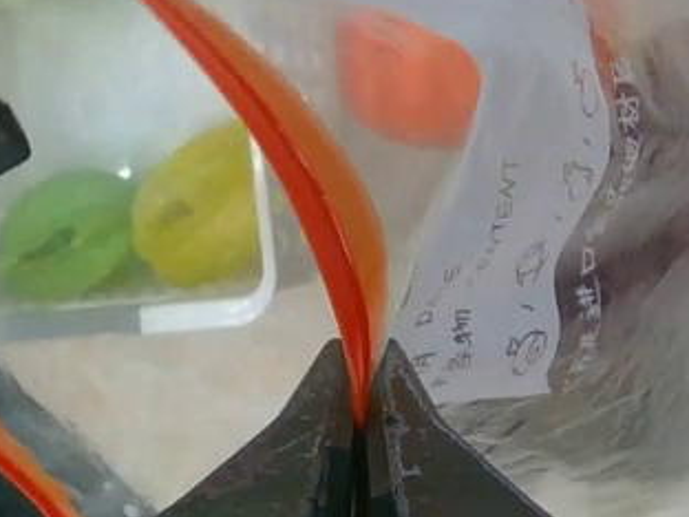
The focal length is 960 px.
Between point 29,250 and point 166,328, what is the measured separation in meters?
0.114

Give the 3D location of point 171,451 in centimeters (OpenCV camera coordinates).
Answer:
(-8.6, 9.5, 48.2)

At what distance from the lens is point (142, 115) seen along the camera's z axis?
474 mm

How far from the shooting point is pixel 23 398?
1.733ft

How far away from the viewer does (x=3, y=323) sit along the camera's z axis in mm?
415

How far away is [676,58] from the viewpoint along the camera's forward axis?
0.331m

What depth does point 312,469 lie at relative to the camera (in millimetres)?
93

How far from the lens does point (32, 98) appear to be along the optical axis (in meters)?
0.507

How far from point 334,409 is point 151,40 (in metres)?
0.390

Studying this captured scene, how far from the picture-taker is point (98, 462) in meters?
0.506

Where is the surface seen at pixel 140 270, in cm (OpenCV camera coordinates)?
(-9.0, 0.5, 42.9)

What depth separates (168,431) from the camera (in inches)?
19.00

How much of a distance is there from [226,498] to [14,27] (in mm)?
476

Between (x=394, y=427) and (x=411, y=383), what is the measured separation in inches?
0.65

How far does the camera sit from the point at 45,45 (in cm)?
50.2

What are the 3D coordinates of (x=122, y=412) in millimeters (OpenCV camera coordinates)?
(-113, 78, 495)
